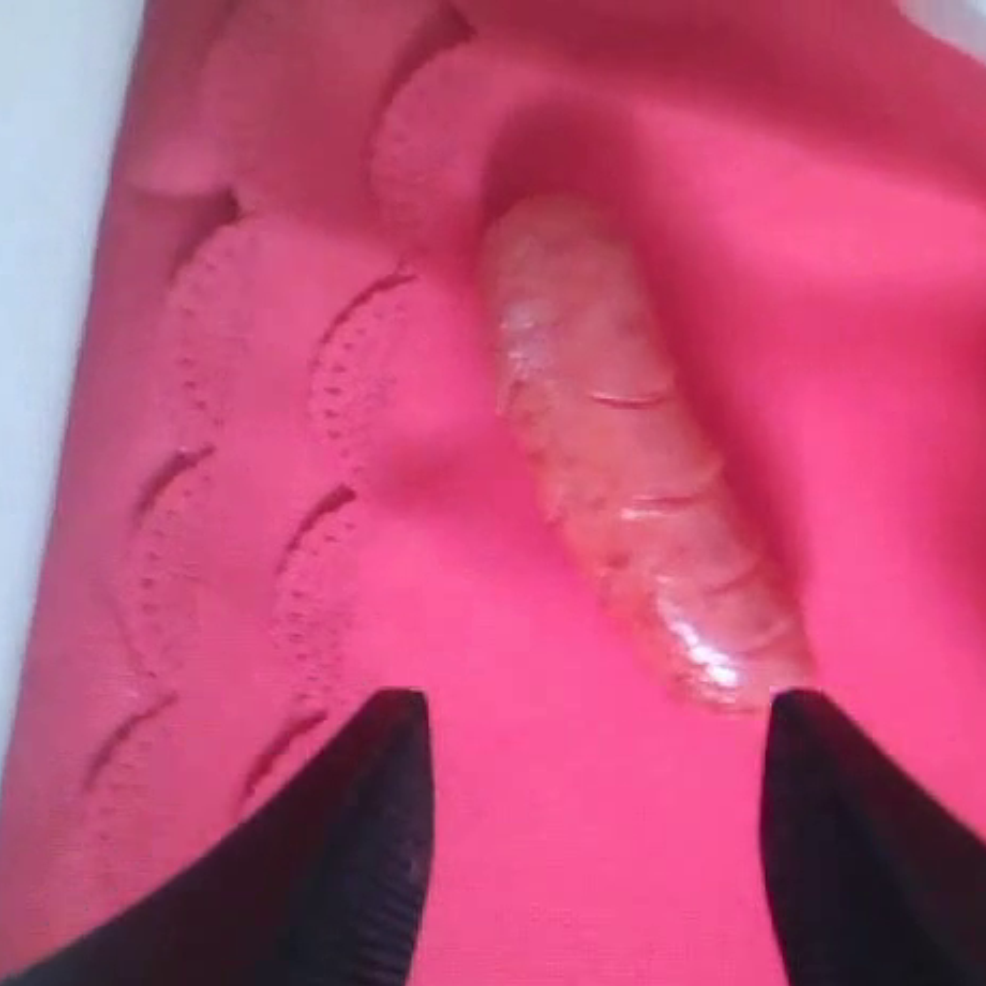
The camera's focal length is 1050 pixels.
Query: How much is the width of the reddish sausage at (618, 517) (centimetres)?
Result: 2.8 cm
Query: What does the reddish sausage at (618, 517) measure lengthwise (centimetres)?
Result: 8.7 cm
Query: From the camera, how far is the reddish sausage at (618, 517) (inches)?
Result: 6.4 in
